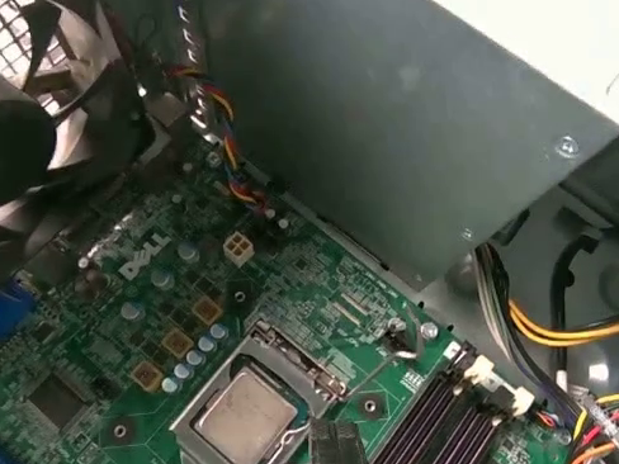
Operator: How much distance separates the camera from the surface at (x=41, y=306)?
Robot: 22.1 centimetres
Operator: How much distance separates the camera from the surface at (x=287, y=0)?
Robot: 14.7 centimetres
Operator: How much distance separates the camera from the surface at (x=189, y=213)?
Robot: 24.1 centimetres
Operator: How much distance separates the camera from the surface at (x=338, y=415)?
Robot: 21.6 centimetres
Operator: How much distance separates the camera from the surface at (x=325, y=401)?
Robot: 21.5 centimetres
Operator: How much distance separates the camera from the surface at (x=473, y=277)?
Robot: 25.0 centimetres
